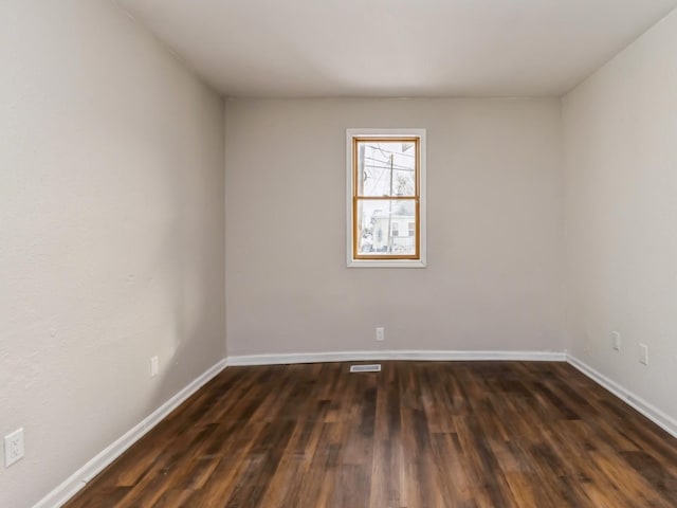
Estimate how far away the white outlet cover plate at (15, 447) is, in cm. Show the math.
Edges: (22, 427), (6, 467)
Real span ~ 17.7 cm
Apparent span = sqrt((22 - 6)**2 + (467 - 427)**2) = 43 px
Focal length ~ 420 px
Distance = focal length * real span / apparent span = 420 * 17.7 / 43 = 172.9 cm
